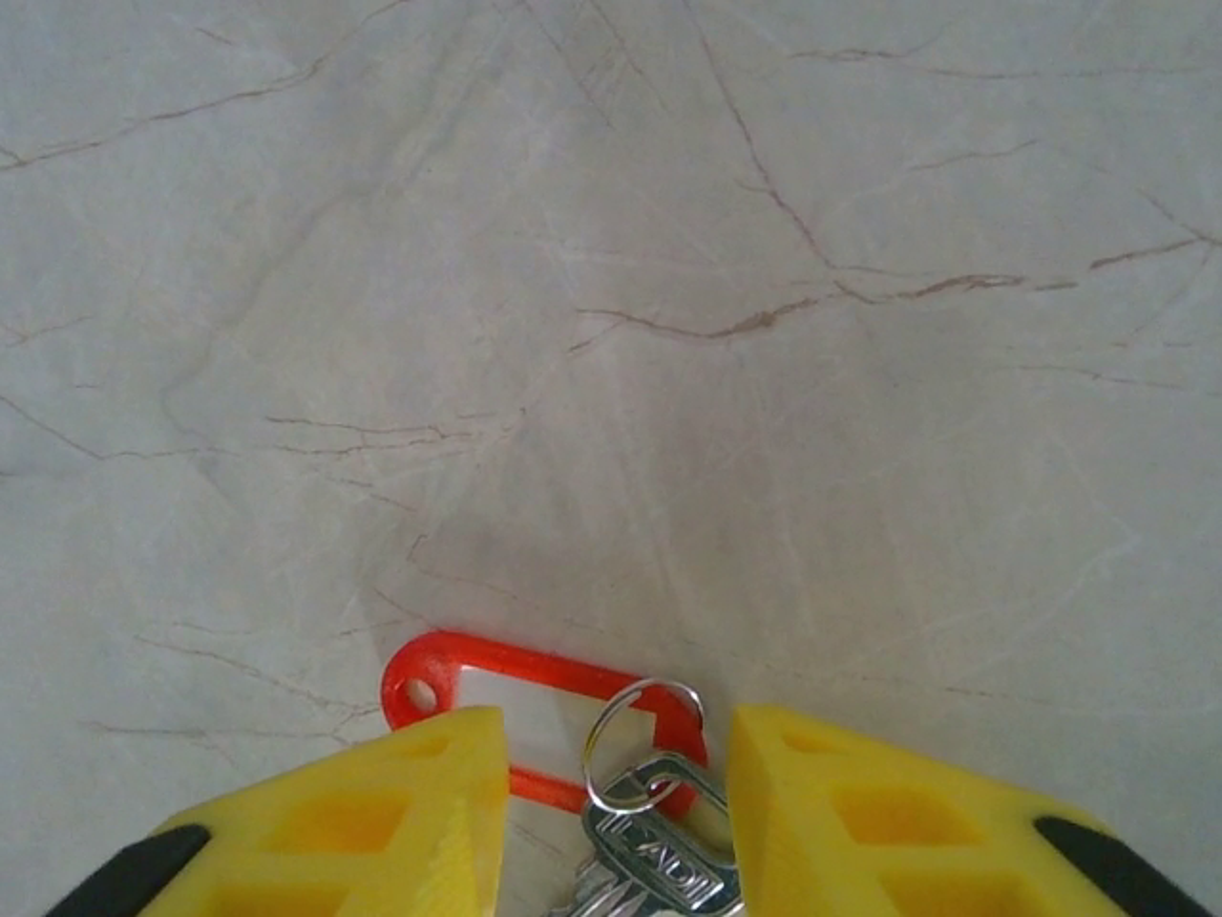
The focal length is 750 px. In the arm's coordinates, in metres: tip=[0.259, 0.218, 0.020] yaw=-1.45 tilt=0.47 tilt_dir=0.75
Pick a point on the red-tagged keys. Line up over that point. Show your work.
Red-tagged keys: at (648, 849)
Spot straight below the gripper: (633, 713)
Offset right in the image: about 0.003 m
Offset up in the image: about -0.018 m
Image right, in the arm's axes = (cos(yaw), sin(yaw)) = (cos(-1.45), sin(-1.45)) = (0.121, -0.993)
Image up, in the arm's axes = (-sin(yaw), cos(yaw)) = (0.993, 0.121)
Move = offset right * image right + offset up * image up = 0.003 * (0.121, -0.993) + (-0.018) * (0.993, 0.121) = (-0.018, -0.005) m
New position = tip + move = (0.259, 0.218) + (-0.018, -0.005) = (0.241, 0.213) m
Length of the move = sqrt((-0.018)^2 + (-0.005)^2) = 0.019 m
Lined up before moving (within 0.02 m)? 0.019 < 0.02, so yes
